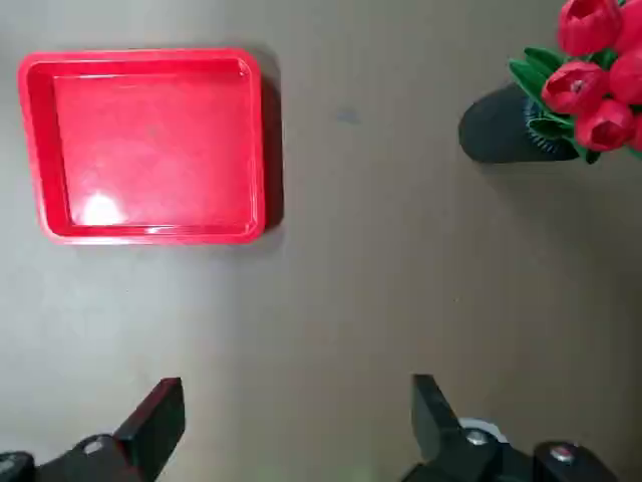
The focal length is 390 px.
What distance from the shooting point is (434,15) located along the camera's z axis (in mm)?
527

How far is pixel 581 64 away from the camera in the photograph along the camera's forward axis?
0.25m

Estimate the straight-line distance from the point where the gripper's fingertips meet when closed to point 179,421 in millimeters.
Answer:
47

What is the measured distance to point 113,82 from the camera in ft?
1.80

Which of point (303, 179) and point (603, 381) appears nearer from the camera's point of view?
point (303, 179)

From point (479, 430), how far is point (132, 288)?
0.61 meters

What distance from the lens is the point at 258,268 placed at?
59.5cm

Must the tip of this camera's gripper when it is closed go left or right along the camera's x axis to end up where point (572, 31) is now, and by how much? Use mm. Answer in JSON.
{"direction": "right", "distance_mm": 167}

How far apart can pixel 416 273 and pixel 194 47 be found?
45.8 cm

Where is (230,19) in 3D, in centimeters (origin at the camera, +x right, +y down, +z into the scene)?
(-12.7, -30.8, 53.3)

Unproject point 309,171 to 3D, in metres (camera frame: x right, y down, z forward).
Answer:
(-0.019, -0.104, 0.568)

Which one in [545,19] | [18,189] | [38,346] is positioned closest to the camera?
[545,19]

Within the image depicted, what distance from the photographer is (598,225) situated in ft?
1.88

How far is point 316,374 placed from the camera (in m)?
0.62

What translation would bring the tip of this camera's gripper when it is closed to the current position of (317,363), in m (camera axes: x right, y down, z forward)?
(0.001, 0.138, 0.465)

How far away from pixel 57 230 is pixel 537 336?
747mm

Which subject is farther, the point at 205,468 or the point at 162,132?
the point at 205,468

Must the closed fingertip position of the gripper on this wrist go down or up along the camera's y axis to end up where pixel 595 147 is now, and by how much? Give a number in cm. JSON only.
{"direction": "up", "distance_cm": 12.0}

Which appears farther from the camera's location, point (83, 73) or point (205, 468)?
point (205, 468)

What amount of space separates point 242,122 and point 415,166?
0.26 metres

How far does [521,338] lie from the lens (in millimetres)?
607

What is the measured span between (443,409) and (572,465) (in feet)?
0.11

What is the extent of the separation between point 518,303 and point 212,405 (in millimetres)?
516

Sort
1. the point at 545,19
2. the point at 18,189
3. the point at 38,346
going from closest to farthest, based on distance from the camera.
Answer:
the point at 545,19, the point at 18,189, the point at 38,346

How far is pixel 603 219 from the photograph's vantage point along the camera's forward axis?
0.57 m

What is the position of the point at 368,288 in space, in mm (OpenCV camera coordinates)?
(71, 71, 598)

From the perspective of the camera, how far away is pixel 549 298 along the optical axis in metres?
0.59
